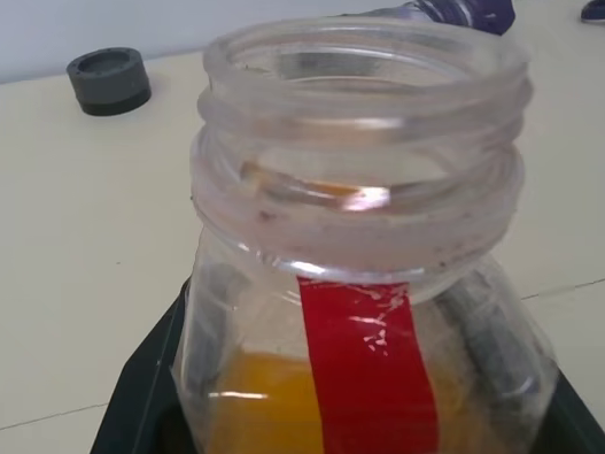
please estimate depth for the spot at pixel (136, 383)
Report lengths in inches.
2.6 inches
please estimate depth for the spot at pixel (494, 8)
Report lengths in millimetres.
445 millimetres
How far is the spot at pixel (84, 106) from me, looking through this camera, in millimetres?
409 millimetres
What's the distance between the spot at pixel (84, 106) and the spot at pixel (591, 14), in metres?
0.521 metres
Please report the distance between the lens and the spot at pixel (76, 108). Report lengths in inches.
16.6 inches
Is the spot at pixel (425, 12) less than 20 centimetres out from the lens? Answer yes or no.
no
